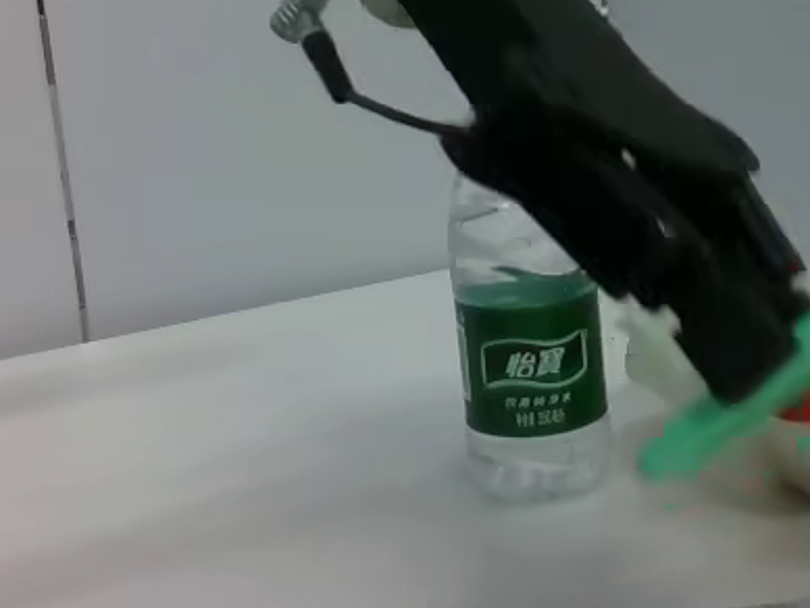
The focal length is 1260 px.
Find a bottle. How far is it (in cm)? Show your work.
Pixel: (527, 305)
Opposite edges: (459, 343), (600, 329)
Apparent size = √((600 − 459)² + (343 − 329)²) = 142 px
True size ≈ 5.7 cm
Depth = focal length × true size / apparent size = 1260 × 5.7 / 142 = 50.6 cm
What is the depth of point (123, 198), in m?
0.86
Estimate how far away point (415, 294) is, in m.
0.88
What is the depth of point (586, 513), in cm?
50.0
